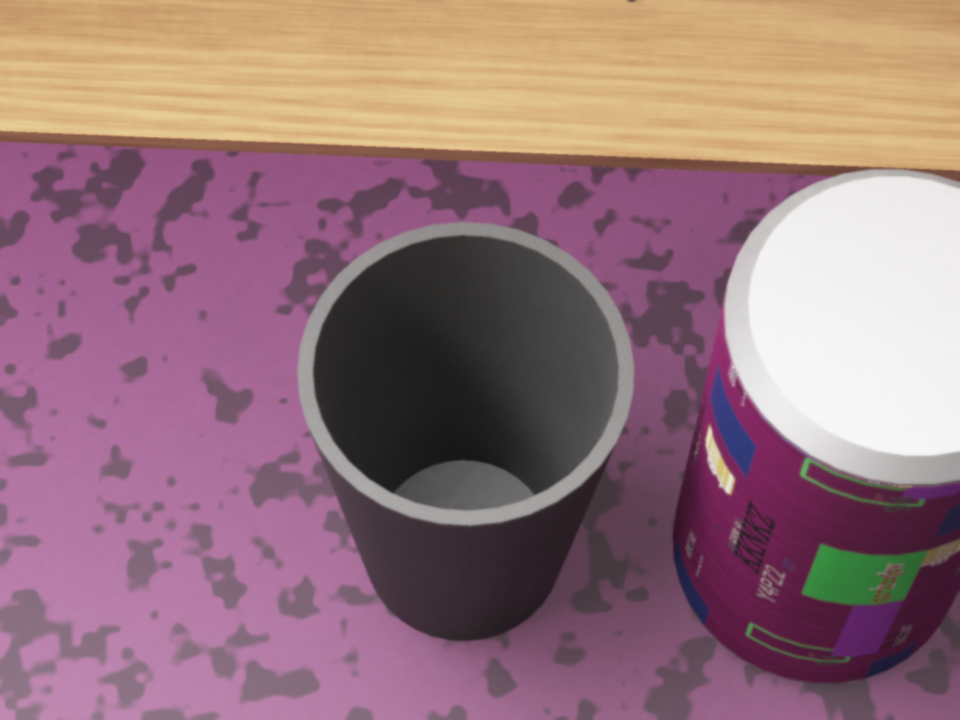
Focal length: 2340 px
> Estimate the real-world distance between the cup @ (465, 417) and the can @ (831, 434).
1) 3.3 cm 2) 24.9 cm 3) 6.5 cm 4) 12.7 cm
4
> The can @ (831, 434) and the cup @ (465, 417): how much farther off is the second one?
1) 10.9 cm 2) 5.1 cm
1
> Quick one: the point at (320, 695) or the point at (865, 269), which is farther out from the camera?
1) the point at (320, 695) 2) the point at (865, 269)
1
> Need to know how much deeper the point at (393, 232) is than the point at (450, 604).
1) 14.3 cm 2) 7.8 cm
2
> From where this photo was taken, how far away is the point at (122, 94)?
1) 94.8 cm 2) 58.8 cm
2
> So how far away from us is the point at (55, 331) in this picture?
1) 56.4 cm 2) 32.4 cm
1
